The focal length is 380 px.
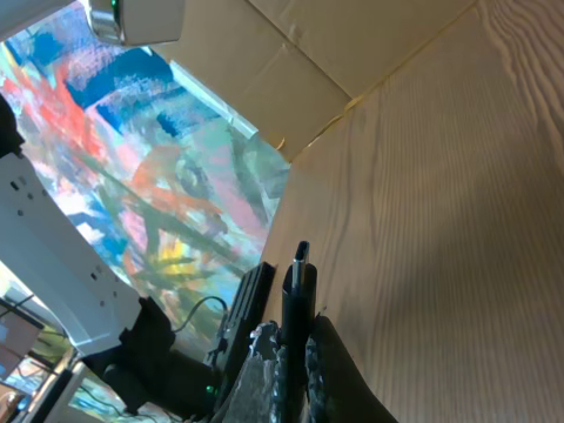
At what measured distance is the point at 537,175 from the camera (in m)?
0.29

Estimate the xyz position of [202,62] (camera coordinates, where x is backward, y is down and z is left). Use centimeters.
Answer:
(-78.0, -30.5, 16.3)

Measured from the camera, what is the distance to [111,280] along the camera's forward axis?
1.248ft

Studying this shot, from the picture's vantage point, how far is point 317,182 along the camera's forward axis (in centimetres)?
66.5

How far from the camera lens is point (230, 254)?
3.869 ft

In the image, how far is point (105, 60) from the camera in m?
0.84

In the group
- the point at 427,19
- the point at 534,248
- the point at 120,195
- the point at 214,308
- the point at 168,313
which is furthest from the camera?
the point at 168,313

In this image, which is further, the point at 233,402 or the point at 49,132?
the point at 49,132

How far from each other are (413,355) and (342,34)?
582 mm

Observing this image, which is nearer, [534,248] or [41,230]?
[534,248]

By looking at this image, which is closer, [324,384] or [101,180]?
[324,384]

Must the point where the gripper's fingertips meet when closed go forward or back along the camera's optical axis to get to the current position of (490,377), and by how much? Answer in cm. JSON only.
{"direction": "forward", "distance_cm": 13.6}

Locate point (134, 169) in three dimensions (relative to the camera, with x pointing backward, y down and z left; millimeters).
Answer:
(-1044, -114, 404)

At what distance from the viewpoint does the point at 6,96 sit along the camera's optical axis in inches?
38.57

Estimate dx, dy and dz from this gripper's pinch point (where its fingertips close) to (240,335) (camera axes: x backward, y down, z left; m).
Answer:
(-0.393, 0.124, 0.054)

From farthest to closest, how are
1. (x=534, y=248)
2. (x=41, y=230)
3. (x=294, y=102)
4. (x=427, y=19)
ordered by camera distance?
1. (x=294, y=102)
2. (x=427, y=19)
3. (x=41, y=230)
4. (x=534, y=248)

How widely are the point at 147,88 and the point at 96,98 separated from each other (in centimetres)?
14.7

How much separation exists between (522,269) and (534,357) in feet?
0.20

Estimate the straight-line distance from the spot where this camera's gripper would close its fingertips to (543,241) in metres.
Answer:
0.24

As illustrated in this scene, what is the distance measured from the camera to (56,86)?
0.92 meters

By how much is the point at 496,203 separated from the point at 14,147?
40.7cm

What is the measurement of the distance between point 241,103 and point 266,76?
8.7cm

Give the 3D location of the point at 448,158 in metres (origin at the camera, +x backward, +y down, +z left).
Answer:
(-0.403, -0.057, -0.177)

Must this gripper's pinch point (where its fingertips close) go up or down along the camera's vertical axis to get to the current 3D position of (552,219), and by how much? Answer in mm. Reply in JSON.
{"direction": "up", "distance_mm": 29}

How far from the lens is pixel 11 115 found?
0.33m

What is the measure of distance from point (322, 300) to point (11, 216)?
308mm

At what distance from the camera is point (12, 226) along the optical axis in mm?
309
